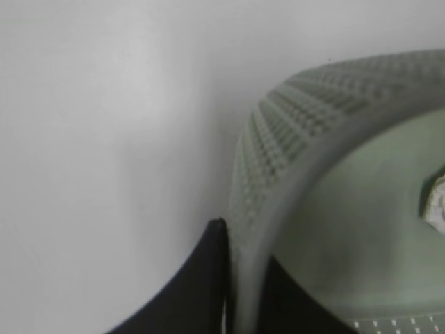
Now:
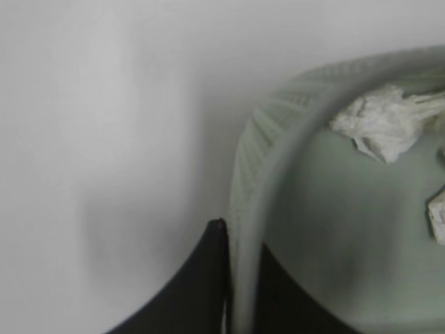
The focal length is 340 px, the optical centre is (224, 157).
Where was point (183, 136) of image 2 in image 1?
[187, 74]
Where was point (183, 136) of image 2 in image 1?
[186, 74]
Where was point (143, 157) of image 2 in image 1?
[159, 93]
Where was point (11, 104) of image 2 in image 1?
[61, 62]
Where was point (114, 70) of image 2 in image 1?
[131, 29]
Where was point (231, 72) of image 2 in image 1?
[216, 21]
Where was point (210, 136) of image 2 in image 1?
[206, 71]
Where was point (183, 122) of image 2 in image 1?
[185, 62]
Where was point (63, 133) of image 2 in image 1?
[100, 80]
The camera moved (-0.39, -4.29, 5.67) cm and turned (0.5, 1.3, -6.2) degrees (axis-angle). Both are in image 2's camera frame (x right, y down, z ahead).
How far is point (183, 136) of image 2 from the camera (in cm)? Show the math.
In image 1: (187, 74)
Lens distortion: small
With the camera's turn undone = (187, 74) rotated by (-0.5, -1.3, 6.2) degrees = (188, 73)
Shift in y = 73 − 136 = -63 px
Pixels from centre = 73 − 157 = -84 px
Depth = (focal length × move down − pixels from centre × move ahead) ÷ shift = (340 × (-4.29) − (-84) × 5.67) ÷ (-63) = (-1458.6 − (-476.28)) ÷ (-63) = -982.32 ÷ (-63) = 15.6 cm
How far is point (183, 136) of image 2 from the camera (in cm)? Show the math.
In image 1: (186, 74)
Lens distortion: small
With the camera's turn undone = (186, 74) rotated by (-0.5, -1.3, 6.2) degrees = (187, 73)
Shift in y = 73 − 136 = -63 px
Pixels from centre = 73 − 157 = -84 px
Depth = (focal length × move down − pixels from centre × move ahead) ÷ shift = (340 × (-4.29) − (-84) × 5.67) ÷ (-63) = (-1458.6 − (-476.28)) ÷ (-63) = -982.32 ÷ (-63) = 15.6 cm
